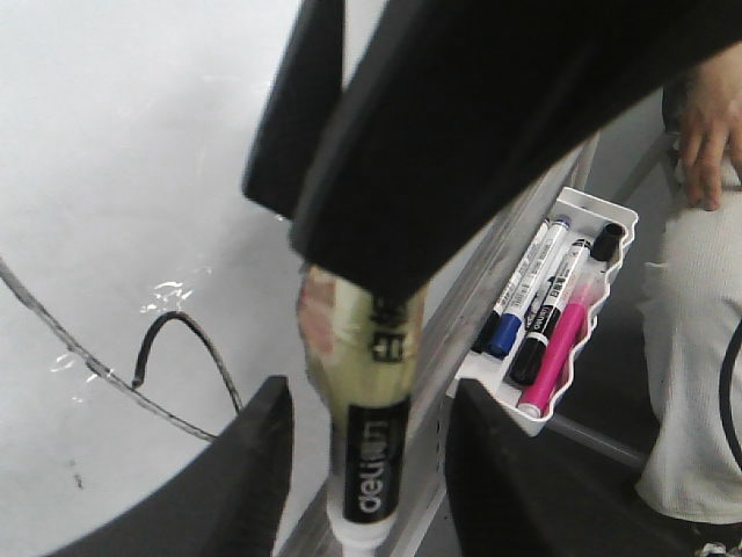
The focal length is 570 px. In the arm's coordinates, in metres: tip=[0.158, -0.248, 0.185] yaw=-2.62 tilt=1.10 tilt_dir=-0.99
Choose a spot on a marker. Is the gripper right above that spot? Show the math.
Marker: pixel (371, 441)
Where the gripper would land: (369, 418)
Offset right in the picture: about 0.002 m
Offset up in the picture: about -0.011 m
Picture right, in the arm's axes = (cos(yaw), sin(yaw)) = (cos(-2.62), sin(-2.62)) = (-0.867, -0.498)
Picture up, in the arm's axes = (-sin(yaw), cos(yaw)) = (0.498, -0.867)
Move = offset right * picture right + offset up * picture up = 0.002 * (-0.867, -0.498) + (-0.011) * (0.498, -0.867) = (-0.007, 0.009) m
Goal = tip + move = (0.158, -0.248) + (-0.007, 0.009) = (0.151, -0.239) m
Distance to move = sqrt((-0.007)^2 + 0.009^2) = 0.011 m
Lined up (within 0.02 m)? 0.011 < 0.02, so yes
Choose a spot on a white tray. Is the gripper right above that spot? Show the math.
White tray: pixel (535, 422)
Where the gripper would land: (369, 418)
Offset right in the picture: about 0.084 m
Offset up in the picture: about 0.110 m
Picture right, in the arm's axes = (cos(yaw), sin(yaw)) = (cos(-2.62), sin(-2.62)) = (-0.867, -0.498)
Picture up, in the arm's axes = (-sin(yaw), cos(yaw)) = (0.498, -0.867)
Move = offset right * picture right + offset up * picture up = 0.084 * (-0.867, -0.498) + 0.110 * (0.498, -0.867) = (-0.018, -0.137) m
Goal = tip + move = (0.158, -0.248) + (-0.018, -0.137) = (0.140, -0.385) m
Distance to move = sqrt((-0.018)^2 + (-0.137)^2) = 0.138 m
Lined up (within 0.02 m)? 0.138 >= 0.02, so no
